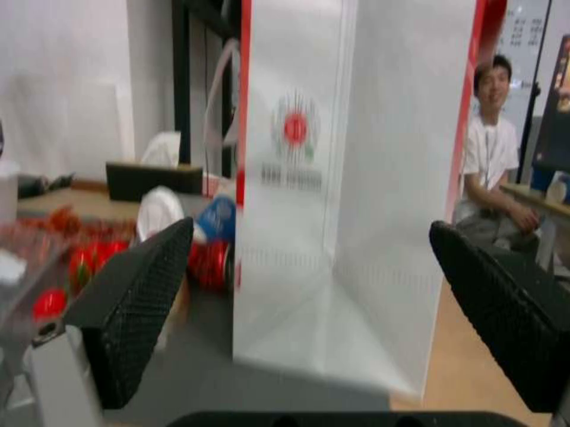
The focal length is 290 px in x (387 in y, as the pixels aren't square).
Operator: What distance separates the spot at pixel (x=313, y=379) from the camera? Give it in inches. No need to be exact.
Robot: The camera is 11 in from the spot at pixel (x=313, y=379).
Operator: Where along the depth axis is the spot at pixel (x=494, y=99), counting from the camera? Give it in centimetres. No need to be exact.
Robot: Roughly 157 cm.
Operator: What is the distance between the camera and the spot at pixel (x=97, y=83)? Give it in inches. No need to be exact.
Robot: 30 in or so.
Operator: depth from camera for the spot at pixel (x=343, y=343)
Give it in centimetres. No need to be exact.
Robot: Close to 27 cm.
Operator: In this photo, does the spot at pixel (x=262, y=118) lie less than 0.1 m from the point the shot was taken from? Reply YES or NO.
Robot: NO
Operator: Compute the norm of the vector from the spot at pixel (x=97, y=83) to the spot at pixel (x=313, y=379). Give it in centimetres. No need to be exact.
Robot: Somewhere around 81 cm.
